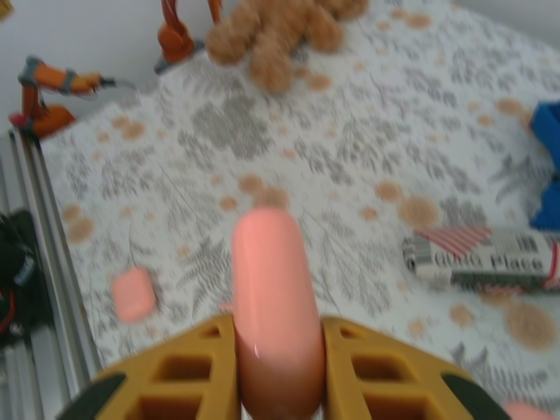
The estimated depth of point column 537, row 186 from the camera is 375 mm.
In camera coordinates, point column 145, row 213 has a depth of 464 mm.
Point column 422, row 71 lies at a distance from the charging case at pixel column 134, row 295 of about 489 mm.
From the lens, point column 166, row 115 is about 562 mm away.
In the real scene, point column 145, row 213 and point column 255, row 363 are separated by 430 mm, point to point.
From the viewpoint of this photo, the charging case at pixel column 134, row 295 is 381 mm away.
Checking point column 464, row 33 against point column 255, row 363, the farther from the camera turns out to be point column 464, row 33.
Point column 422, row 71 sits 500 mm from the camera.
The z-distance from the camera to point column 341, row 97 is 504 mm.
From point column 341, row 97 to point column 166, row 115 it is 282 mm.
